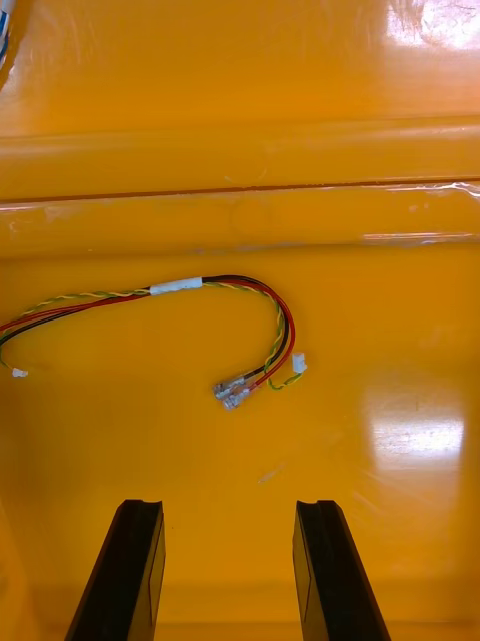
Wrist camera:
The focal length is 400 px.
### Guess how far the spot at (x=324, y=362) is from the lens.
Somewhere near 19.4 cm.

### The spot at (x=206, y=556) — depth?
I'd estimate 24.3 cm.

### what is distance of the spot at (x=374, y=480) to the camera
Roughly 22.1 cm from the viewpoint.

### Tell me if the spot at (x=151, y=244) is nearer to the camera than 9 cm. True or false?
False

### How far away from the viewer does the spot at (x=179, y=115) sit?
I'd say 15.5 cm.

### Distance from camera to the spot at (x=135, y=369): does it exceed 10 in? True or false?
False

